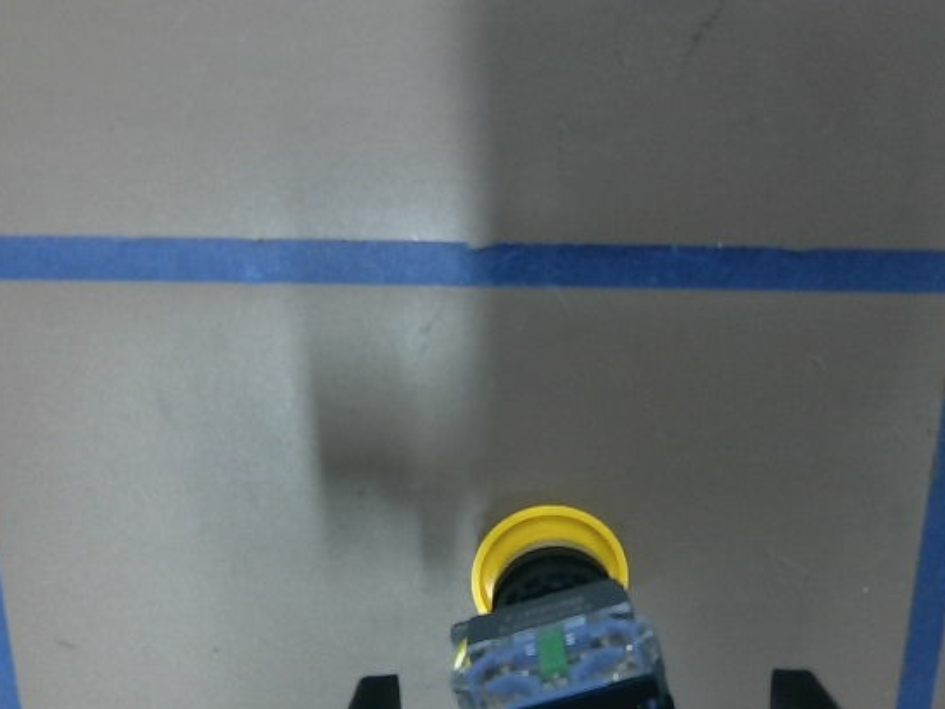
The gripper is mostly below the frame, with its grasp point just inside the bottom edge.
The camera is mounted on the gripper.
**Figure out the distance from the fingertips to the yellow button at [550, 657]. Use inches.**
1.0 inches from the fingertips.

